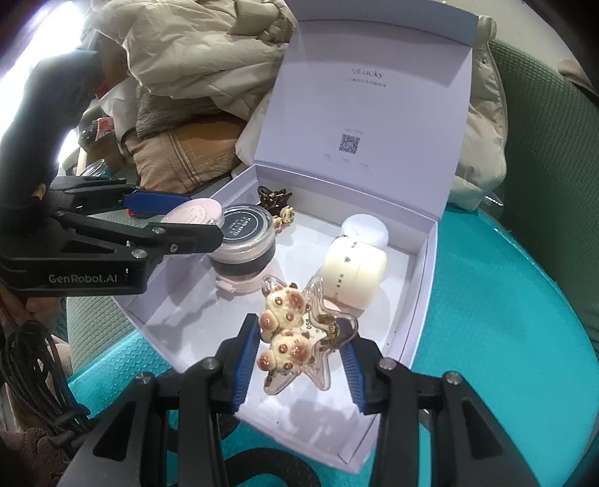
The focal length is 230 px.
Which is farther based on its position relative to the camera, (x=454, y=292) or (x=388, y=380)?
(x=454, y=292)

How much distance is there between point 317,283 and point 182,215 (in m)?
0.105

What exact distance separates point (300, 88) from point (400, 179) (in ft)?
0.500

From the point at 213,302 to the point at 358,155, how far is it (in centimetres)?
20.2

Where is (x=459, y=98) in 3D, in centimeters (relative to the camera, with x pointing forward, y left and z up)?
(14.2, -16.2, 16.0)

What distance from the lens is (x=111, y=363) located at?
0.535 ft

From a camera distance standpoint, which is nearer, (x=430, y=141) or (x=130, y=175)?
(x=430, y=141)

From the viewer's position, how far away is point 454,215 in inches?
11.05

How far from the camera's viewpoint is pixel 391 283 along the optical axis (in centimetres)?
21.4

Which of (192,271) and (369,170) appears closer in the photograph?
(369,170)

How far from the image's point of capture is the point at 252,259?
0.186 meters

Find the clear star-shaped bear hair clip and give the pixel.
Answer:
[300,333]

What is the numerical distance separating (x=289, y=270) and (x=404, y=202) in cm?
13.2

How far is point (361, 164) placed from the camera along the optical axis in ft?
0.688

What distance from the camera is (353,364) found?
0.277 ft

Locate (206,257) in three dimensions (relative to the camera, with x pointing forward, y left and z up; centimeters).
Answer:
(24.1, 10.0, 0.1)

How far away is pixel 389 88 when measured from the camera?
17.2 centimetres

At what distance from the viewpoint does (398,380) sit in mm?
66
